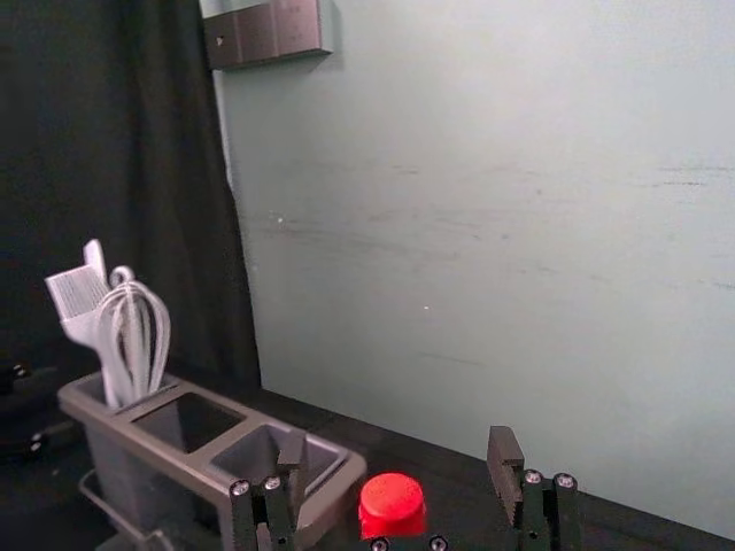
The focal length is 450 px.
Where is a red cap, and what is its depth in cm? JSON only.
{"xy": [391, 505], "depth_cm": 20.0}
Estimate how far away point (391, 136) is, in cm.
75.0
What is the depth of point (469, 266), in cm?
74.6
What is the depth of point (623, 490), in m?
0.723
